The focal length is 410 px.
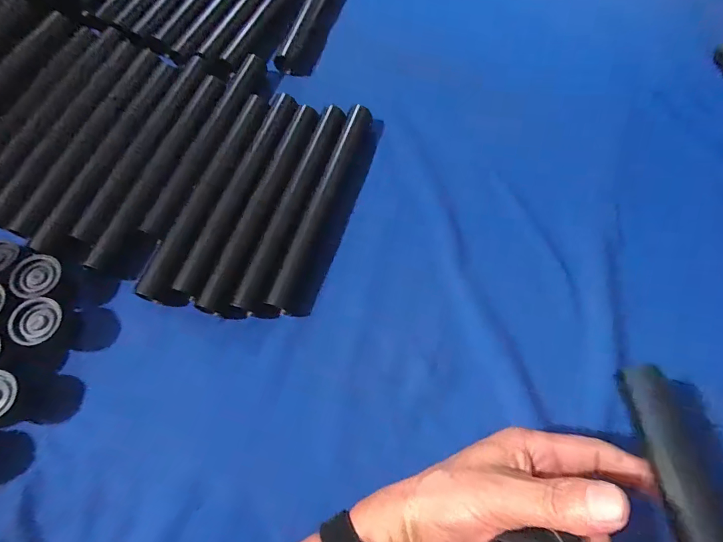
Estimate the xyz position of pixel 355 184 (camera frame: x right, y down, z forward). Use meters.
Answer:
(-0.006, -0.082, 0.390)

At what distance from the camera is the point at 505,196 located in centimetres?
39.8

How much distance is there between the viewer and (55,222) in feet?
1.12

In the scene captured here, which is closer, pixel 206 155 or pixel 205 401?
pixel 205 401

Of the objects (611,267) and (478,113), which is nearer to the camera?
(611,267)

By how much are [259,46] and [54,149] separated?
229 millimetres

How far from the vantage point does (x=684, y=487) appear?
0.664 feet

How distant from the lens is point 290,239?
353 millimetres

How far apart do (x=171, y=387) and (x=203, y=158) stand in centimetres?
20.8

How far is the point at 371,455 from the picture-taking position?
306 millimetres

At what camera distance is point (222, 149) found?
0.39 m

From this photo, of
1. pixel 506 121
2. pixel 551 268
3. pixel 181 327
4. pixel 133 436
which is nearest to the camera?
pixel 133 436

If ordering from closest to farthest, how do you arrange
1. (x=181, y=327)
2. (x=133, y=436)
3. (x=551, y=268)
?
(x=133, y=436) < (x=181, y=327) < (x=551, y=268)

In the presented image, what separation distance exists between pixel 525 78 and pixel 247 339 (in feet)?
1.41

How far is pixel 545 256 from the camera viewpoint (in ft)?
1.23

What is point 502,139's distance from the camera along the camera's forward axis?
429 mm

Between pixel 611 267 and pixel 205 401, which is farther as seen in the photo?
pixel 611 267

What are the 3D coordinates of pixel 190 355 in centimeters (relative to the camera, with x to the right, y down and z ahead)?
(-13.6, 6.7, 32.4)

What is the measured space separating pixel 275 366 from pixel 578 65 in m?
0.50

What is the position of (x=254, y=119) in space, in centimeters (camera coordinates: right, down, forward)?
(-10.5, -15.0, 40.4)

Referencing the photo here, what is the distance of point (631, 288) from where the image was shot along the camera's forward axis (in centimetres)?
36.3

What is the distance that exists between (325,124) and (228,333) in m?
0.22

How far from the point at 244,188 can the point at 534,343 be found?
28.6 cm
